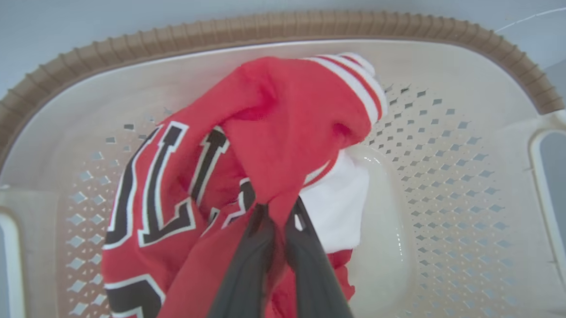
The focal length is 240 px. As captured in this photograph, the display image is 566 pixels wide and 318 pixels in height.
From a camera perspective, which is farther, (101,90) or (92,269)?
(92,269)

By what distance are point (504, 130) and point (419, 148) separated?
62mm

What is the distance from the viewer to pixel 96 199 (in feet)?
0.520

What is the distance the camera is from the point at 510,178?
0.138 m

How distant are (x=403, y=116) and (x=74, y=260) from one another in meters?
0.249

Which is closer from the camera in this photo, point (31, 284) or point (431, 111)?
point (31, 284)

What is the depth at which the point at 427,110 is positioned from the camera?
169 millimetres

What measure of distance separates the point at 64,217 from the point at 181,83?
4.33 inches

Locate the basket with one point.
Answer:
[268, 29]

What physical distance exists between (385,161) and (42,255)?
0.852 ft

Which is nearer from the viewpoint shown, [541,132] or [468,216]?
[541,132]

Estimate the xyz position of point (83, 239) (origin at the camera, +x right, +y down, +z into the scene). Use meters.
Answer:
(-0.131, 0.053, 0.154)

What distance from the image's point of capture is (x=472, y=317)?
0.532 feet

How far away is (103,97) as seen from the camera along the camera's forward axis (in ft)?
0.391

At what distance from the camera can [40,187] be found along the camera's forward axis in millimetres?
122

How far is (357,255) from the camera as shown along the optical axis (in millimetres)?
220

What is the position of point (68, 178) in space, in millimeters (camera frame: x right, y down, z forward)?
(-126, 11, 137)

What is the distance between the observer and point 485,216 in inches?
6.18

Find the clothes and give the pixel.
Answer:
(268, 135)
